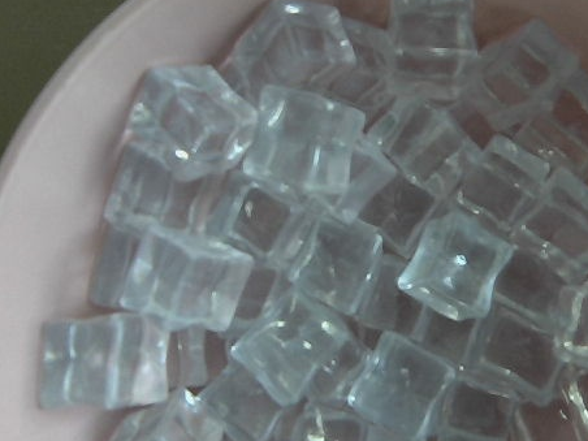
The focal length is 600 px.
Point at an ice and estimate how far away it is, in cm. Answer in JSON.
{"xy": [103, 362], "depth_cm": 14.7}
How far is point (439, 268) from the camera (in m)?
0.172
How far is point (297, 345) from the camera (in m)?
0.168
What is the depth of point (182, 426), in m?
0.162
